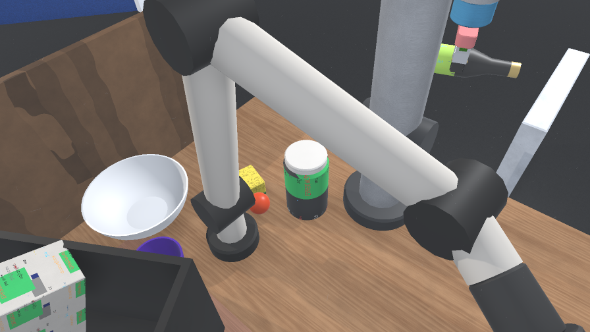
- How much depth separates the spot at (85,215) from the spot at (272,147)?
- 19.2 centimetres
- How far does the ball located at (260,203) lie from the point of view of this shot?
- 72.9 centimetres
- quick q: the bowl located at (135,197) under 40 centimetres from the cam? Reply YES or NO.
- NO
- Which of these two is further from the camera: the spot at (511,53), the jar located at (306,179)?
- the spot at (511,53)
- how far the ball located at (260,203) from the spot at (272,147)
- 19.1 centimetres
